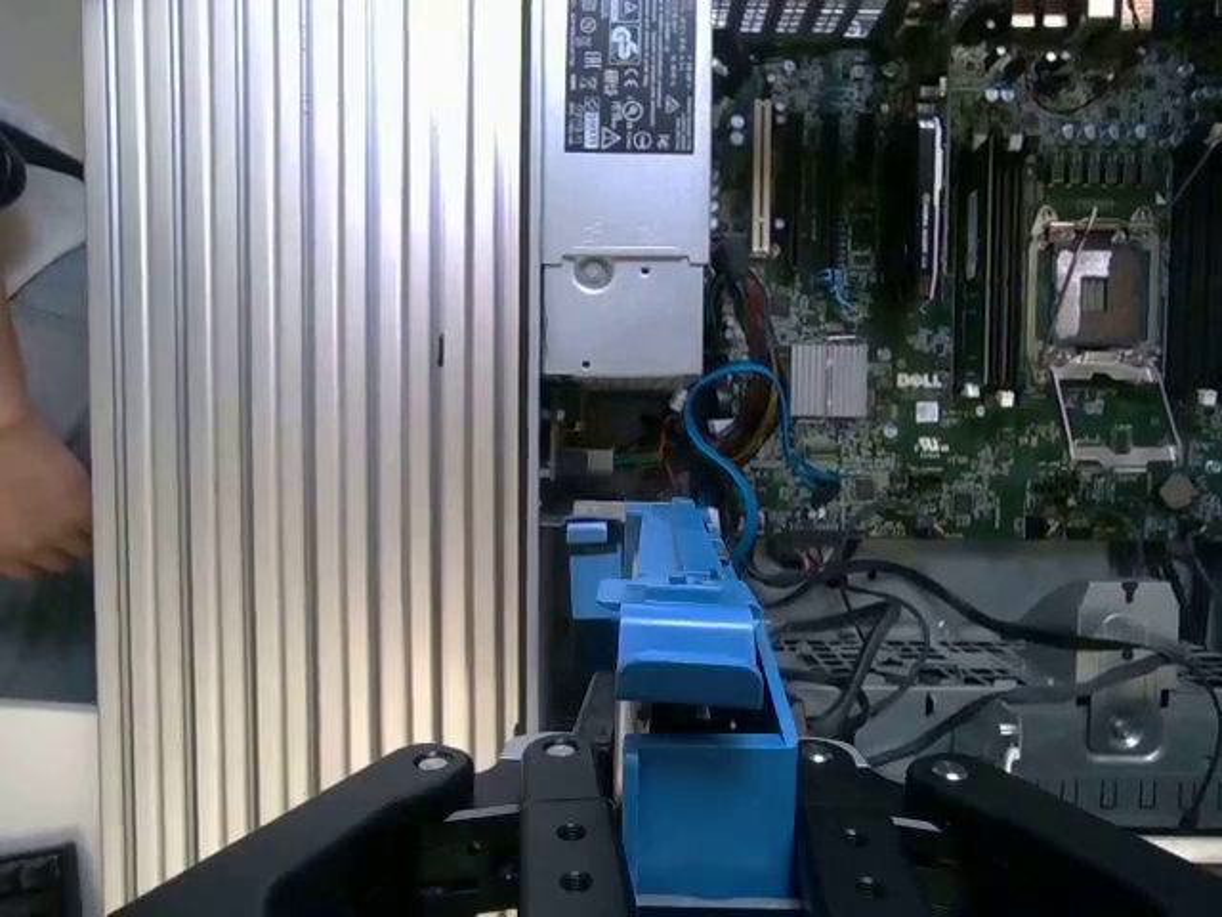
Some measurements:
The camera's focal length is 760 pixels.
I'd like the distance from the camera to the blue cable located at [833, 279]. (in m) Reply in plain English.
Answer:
0.424 m, roughly.
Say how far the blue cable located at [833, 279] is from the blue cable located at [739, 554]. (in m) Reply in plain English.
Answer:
It comes to 0.177 m.
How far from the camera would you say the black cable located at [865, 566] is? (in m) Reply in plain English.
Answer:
About 0.442 m from the camera.
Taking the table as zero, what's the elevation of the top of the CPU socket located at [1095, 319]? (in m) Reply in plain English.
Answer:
Its top is 0.040 m up.
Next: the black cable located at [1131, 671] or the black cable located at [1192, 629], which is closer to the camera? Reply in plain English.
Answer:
I'd say the black cable located at [1131, 671].
